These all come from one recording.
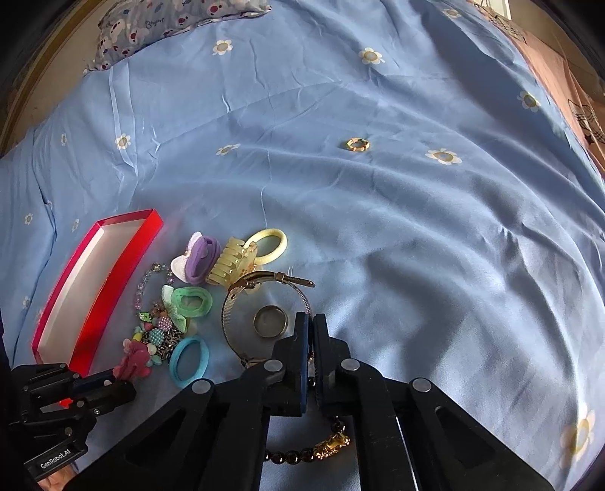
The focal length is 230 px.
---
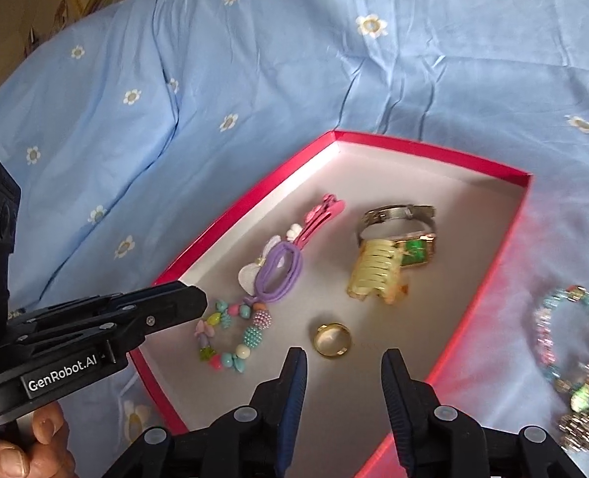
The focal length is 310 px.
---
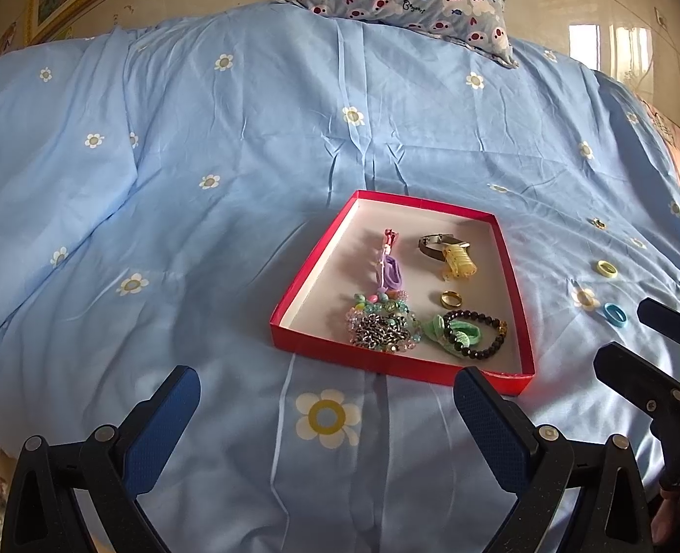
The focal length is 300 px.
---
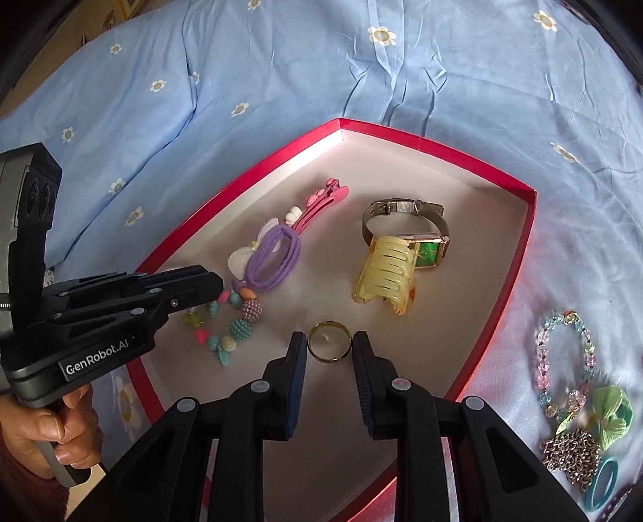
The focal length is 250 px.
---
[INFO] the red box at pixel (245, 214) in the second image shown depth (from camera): 27.9 centimeters.
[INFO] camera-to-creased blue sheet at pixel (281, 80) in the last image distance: 36.6 centimeters.
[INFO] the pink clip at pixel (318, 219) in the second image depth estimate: 24.2 centimeters.
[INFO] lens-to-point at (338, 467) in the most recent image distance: 9.1 centimeters.
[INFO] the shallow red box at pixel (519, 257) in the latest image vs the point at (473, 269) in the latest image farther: The point at (473, 269) in the latest image.
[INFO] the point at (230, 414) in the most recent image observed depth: 6.3 centimeters.
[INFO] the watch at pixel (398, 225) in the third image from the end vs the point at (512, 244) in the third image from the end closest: The point at (512, 244) in the third image from the end.
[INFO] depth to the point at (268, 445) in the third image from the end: 6.5 centimeters.
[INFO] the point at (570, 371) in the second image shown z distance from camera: 9.7 centimeters.
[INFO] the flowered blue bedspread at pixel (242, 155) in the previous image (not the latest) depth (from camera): 57.7 centimeters.
